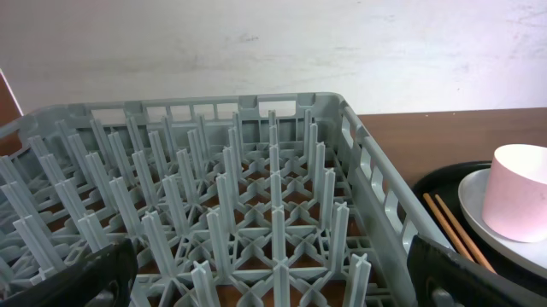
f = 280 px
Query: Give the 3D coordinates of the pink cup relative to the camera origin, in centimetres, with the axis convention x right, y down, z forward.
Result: (23.5, 4.5, 26.7)
